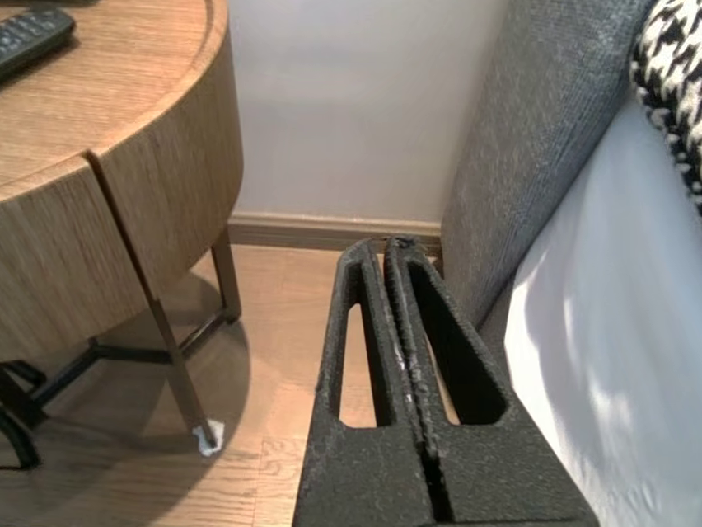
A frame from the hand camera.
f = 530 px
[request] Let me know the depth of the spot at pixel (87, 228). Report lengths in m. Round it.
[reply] 0.34 m.
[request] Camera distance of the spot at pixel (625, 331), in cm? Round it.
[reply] 43 cm.
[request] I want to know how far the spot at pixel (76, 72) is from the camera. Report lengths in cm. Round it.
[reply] 36 cm.
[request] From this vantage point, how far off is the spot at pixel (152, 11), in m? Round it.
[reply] 0.40 m.
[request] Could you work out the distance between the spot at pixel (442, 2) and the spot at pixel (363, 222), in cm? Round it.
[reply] 45 cm.
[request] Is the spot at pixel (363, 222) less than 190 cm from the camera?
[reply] Yes.
